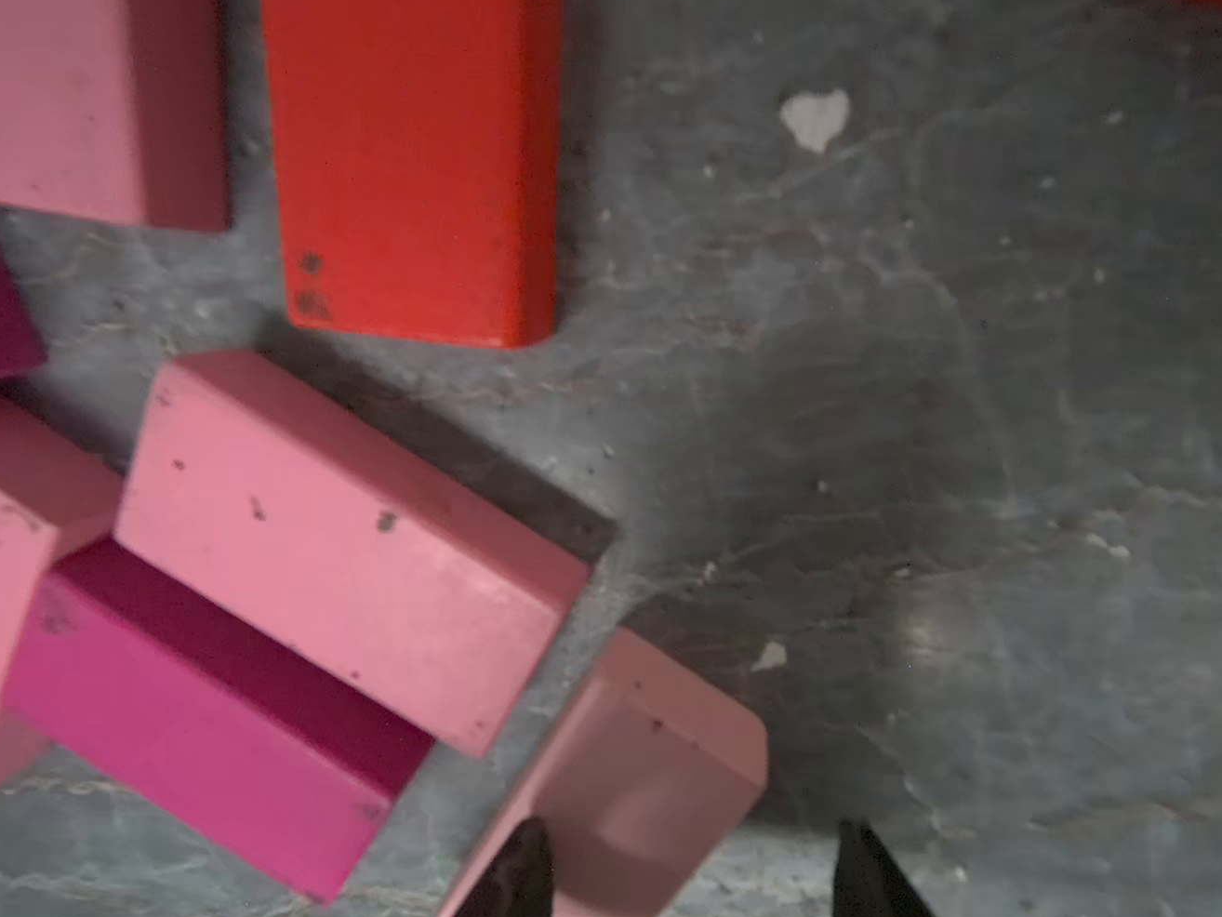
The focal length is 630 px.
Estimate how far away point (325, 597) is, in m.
0.092
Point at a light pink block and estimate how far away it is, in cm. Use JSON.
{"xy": [654, 781], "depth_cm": 9.6}
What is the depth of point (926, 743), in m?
0.108
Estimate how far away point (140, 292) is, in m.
0.096
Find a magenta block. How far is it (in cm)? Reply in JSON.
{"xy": [210, 724], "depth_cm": 10.0}
